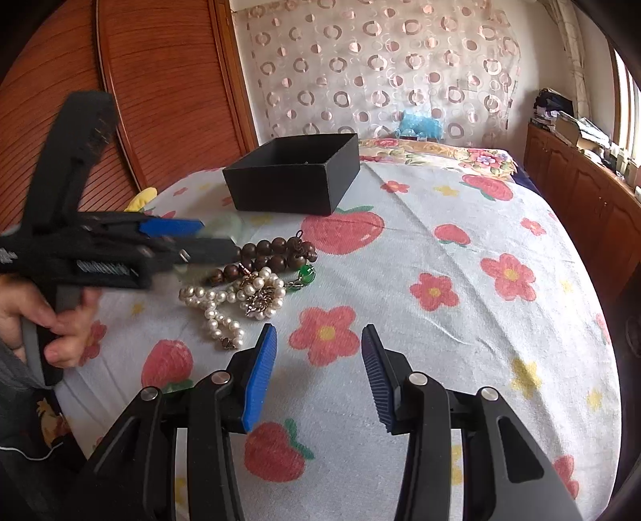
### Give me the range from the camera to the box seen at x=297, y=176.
~226 mm

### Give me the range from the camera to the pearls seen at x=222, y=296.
~170 mm

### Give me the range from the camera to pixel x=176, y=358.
~146 mm

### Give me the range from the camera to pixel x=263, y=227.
~251 mm

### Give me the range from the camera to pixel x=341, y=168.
~248 mm

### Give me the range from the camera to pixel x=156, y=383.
~132 mm

